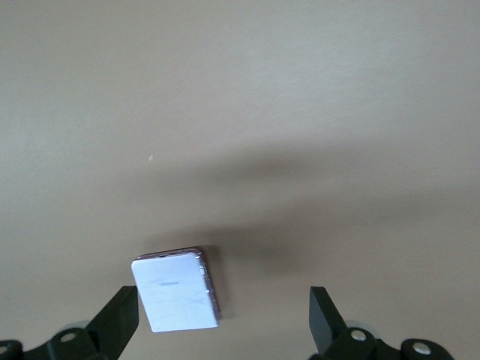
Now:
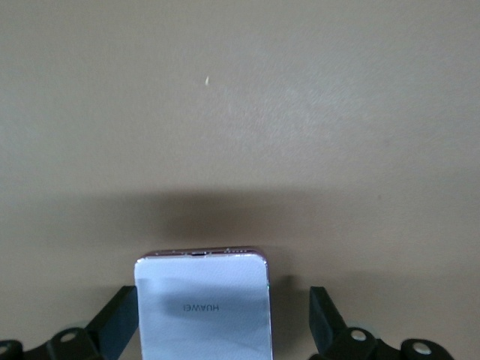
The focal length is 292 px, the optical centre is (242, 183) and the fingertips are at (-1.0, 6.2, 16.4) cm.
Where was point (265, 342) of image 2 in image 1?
[206, 298]
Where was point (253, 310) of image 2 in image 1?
[196, 282]
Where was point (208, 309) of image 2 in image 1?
[173, 284]
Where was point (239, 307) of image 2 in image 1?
[188, 281]
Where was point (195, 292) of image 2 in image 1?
[164, 275]
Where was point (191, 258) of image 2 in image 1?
[159, 258]
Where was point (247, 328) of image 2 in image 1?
[195, 292]
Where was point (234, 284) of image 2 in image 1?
[183, 270]
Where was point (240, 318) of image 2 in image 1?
[190, 287]
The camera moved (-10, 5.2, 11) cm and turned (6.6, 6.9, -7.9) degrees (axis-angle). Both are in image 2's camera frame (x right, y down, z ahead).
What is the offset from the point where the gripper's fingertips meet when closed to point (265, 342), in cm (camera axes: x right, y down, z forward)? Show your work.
In image 1: (206, 298)
Lens distortion: small
Corrected for the turn = (206, 298) rotated by (-6.6, -6.9, 7.9) degrees = (147, 333)
Parallax in x = 147 - 265 = -118 px
Pixels from centre = 147 - 242 = -95 px
Depth = (focal length · move right - pixels from centre · move ahead) / parallax = (292 · (-10) - (-95) · 11) / (-118) = (-2920 - (-1045)) / (-118) = -1875 / (-118) = 15.9 cm
Right of the camera = (x - centre x) · depth / focal length = (265 - 242) · 15.9 / 292 = 1.3 cm
Down from the camera = (y - centre y) · depth / focal length = (342 - 183) · 15.9 / 292 = 8.7 cm
Offset = (right, down, depth) - fingertips = (1.3, 8.7, 15.9) - (-1.0, 6.2, 16.4) = (2.3, 2.5, -0.5) cm
Is that point where the fingertips would close? no
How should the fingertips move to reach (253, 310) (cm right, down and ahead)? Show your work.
In image 1: (196, 282)
Lens distortion: small
Corrected for the turn = (196, 282) rotated by (-6.6, -6.9, 7.9) degrees = (139, 314)
Parallax in x = 139 - 253 = -114 px
Pixels from centre = 139 - 242 = -103 px
Depth = (focal length · move right - pixels from centre · move ahead) / parallax = (292 · (-10) - (-103) · 11) / (-114) = (-2920 - (-1133)) / (-114) = -1787 / (-114) = 15.7 cm
Right of the camera = (x - centre x) · depth / focal length = (253 - 242) · 15.7 / 292 = 0.6 cm
Down from the camera = (y - centre y) · depth / focal length = (310 - 183) · 15.7 / 292 = 6.8 cm
Offset = (right, down, depth) - fingertips = (0.6, 6.8, 15.7) - (-1.0, 6.2, 16.4) = (1.6, 0.6, -0.7) cm
Is that point where the fingertips would close? yes
